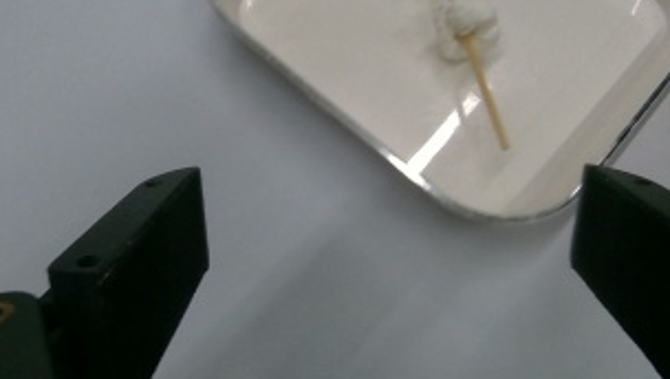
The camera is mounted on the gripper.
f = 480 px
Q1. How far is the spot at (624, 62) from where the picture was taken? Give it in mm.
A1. That's 177 mm.

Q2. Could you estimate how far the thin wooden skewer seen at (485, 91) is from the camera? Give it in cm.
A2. It's about 17.1 cm away.

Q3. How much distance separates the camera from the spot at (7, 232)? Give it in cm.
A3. Close to 14.9 cm.

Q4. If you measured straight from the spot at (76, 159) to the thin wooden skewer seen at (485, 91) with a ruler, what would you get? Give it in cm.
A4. roughly 14.4 cm

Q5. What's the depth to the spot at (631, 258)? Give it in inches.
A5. About 3.3 in.

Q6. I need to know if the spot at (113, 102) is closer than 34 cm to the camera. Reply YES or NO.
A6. YES

